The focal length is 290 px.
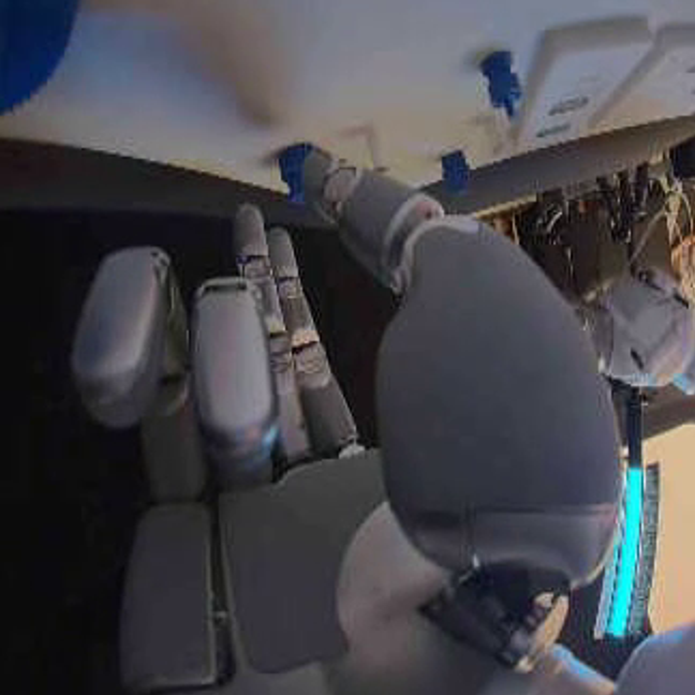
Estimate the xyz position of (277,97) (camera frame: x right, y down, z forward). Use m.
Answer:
(-0.026, -0.070, 0.086)

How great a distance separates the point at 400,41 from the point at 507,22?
0.039m

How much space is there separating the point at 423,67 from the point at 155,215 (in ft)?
0.562

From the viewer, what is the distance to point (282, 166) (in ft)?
0.423

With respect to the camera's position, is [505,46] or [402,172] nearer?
[505,46]

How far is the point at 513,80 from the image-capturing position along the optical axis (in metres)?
0.081

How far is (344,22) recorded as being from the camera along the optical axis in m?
0.059

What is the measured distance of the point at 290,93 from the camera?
0.086 meters

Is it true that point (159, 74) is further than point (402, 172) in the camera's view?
No

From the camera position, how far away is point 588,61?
2.74 inches

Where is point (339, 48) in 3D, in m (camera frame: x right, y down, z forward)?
(-0.003, -0.073, 0.069)

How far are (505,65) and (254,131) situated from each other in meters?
0.106

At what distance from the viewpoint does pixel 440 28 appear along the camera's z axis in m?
0.066

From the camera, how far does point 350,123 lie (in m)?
0.117

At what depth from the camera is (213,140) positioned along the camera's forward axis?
99 millimetres

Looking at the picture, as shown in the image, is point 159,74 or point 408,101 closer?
point 159,74

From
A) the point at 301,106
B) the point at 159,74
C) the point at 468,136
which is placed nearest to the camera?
the point at 159,74

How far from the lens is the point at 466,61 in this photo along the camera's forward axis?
0.272 feet

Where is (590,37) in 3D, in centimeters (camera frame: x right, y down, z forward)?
(9.5, -9.1, 5.8)

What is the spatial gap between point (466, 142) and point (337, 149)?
0.319ft

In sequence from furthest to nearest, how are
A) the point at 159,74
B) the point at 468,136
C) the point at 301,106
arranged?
1. the point at 468,136
2. the point at 301,106
3. the point at 159,74

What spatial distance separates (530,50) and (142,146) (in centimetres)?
15.9

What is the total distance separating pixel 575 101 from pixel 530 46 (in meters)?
0.068
